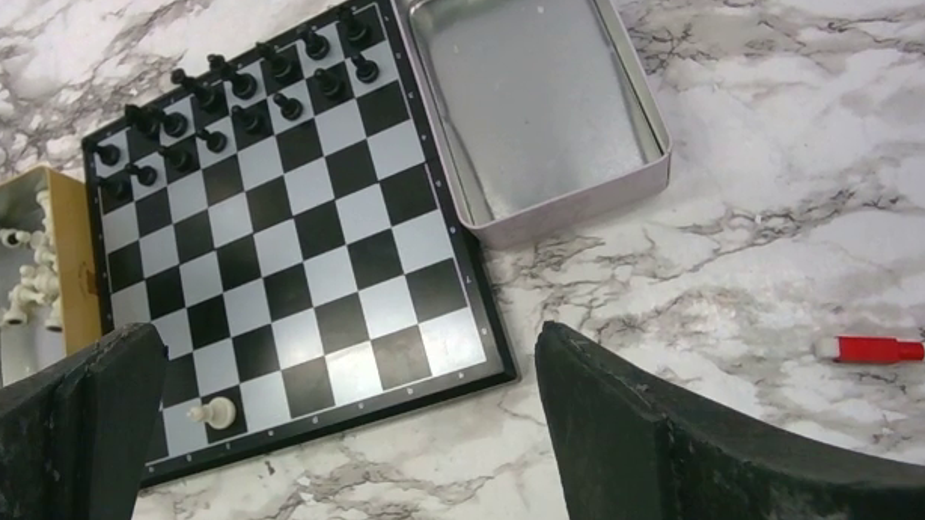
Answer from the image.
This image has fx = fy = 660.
**Question:** Is the gripper going to be short of the silver metal tray located at column 555, row 145 even after moving 50 cm in the direction it points?
(A) Yes
(B) No
**Answer:** B

**Question:** How far must the arm move sideways so the gripper is aligned with the red-capped marker?
(A) 24.0 cm right
(B) 24.0 cm left
**Answer:** A

**Question:** In this picture, the silver metal tray located at column 555, row 145 is left of the gripper or right?
(A) left
(B) right
**Answer:** B

**Question:** Do you know how far the fingertips are from the board located at column 293, row 255?
(A) 28.3 cm
(B) 117.8 cm
(C) 57.7 cm
(D) 13.9 cm
**Answer:** A

**Question:** Robot self-check: advance 16 cm in gripper direction; still short of the red-capped marker?
(A) No
(B) Yes
**Answer:** A

